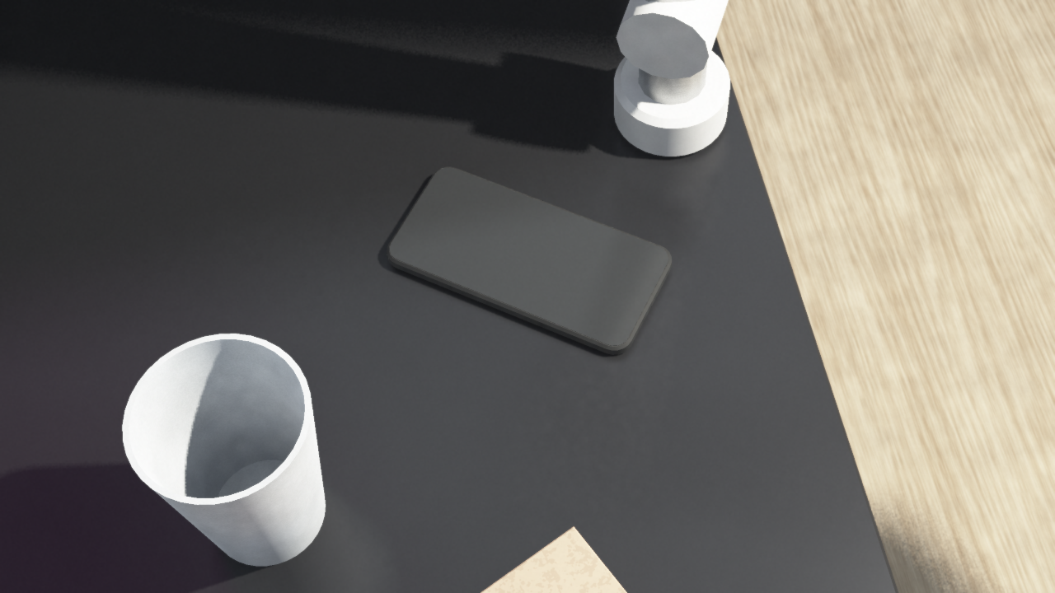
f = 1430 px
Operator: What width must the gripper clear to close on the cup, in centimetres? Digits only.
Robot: 8.3
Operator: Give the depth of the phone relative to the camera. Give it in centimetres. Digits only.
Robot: 81.3
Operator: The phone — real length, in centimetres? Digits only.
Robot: 15.2
